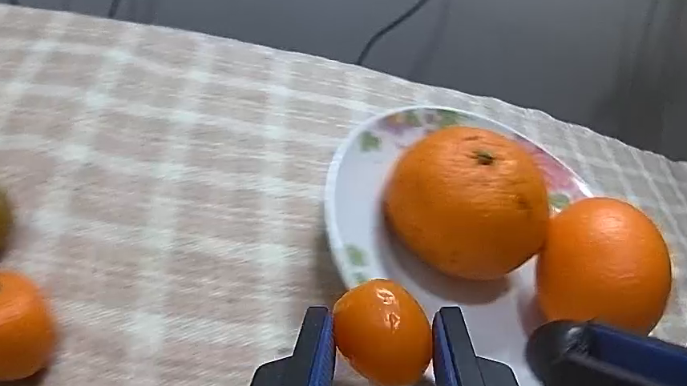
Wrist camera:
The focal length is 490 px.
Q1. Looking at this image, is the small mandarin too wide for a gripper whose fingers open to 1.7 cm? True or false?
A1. true

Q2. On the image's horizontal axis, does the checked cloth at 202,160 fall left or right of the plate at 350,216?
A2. left

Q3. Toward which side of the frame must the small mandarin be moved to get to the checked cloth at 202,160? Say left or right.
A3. left

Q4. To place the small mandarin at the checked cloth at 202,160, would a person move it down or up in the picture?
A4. up

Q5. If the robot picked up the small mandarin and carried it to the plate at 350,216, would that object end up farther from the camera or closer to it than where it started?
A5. farther

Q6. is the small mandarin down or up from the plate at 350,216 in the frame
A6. down

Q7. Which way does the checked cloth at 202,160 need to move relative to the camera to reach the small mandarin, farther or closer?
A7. closer

